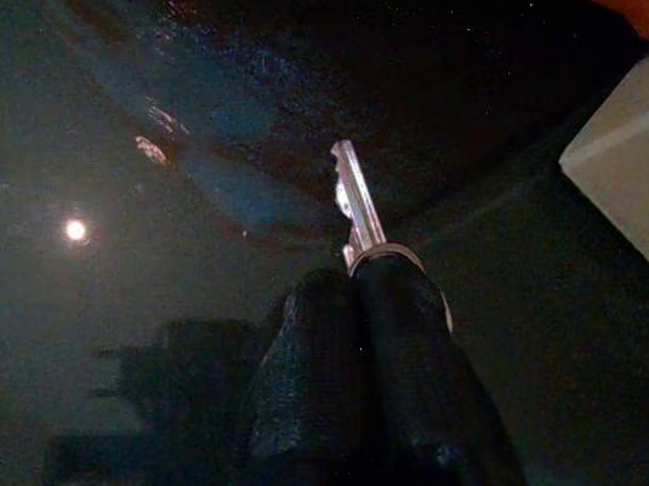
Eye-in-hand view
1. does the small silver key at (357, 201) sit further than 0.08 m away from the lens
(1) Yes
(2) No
1
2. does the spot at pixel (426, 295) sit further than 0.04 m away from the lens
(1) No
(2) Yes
2
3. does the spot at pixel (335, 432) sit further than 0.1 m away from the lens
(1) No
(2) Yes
1
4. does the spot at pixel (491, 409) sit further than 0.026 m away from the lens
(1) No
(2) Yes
2
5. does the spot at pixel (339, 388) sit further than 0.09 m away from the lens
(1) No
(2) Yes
1
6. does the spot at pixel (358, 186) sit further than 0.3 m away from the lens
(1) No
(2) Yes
1
